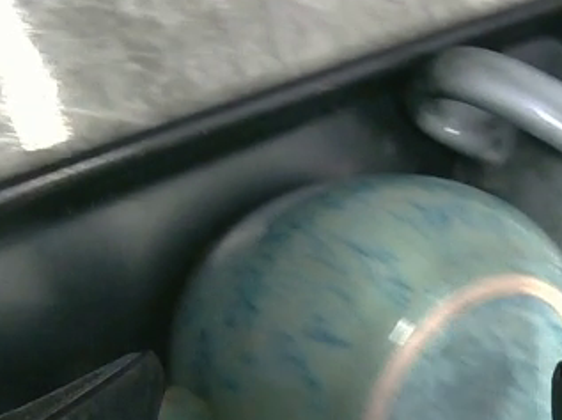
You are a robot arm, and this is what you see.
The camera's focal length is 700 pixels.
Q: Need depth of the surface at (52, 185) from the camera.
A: 16.4 cm
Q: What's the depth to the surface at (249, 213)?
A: 21.0 cm
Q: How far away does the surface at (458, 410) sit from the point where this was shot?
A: 13.8 cm
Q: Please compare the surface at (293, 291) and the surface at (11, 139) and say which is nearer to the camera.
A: the surface at (293, 291)
